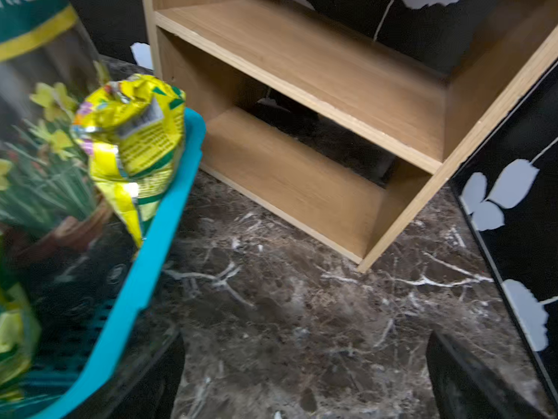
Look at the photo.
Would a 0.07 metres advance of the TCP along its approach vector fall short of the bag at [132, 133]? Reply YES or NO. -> YES
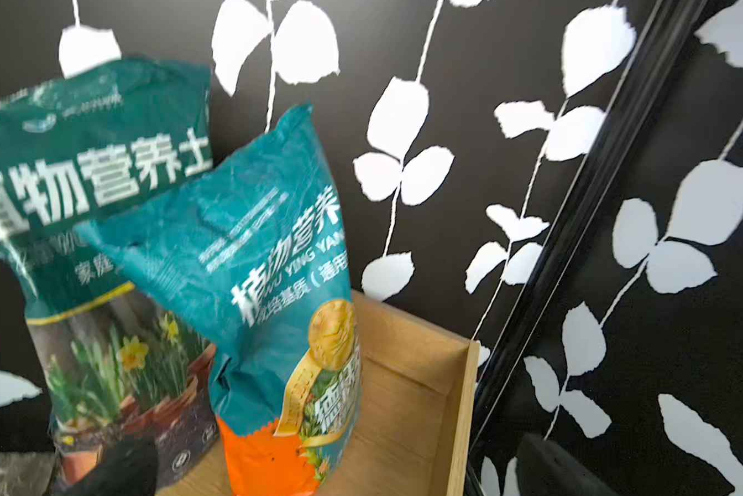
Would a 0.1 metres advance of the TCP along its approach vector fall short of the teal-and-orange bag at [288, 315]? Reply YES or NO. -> YES
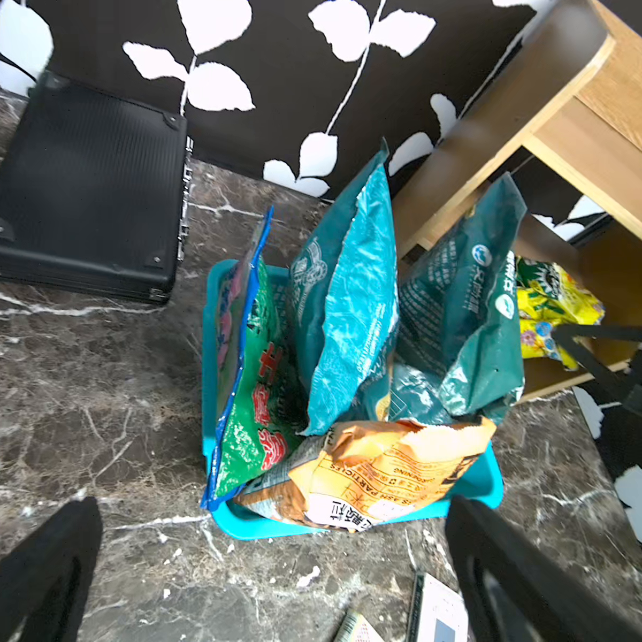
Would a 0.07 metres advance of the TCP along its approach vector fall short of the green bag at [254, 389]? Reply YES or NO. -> YES
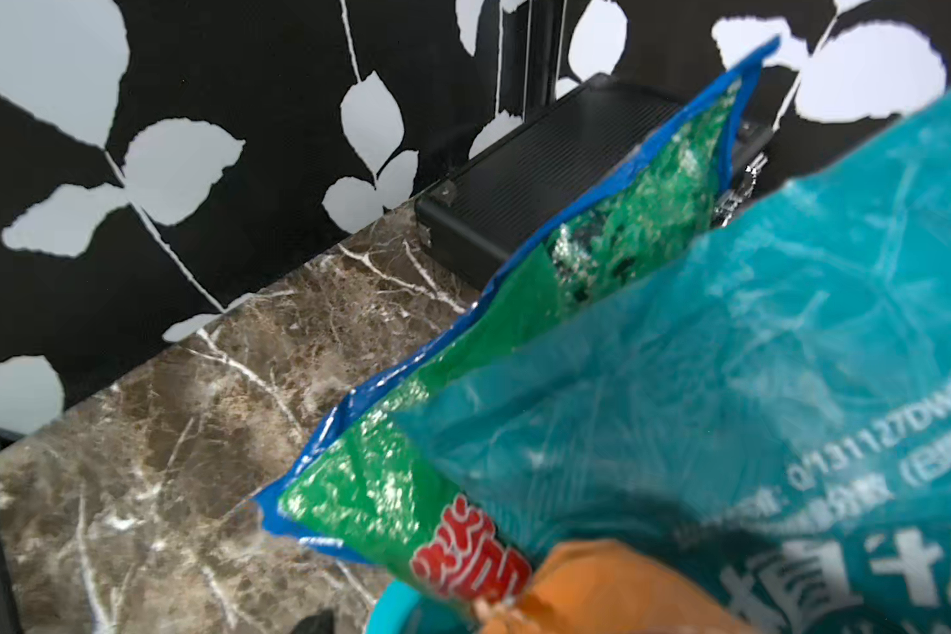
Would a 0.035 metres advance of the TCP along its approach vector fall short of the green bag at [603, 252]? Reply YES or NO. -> YES
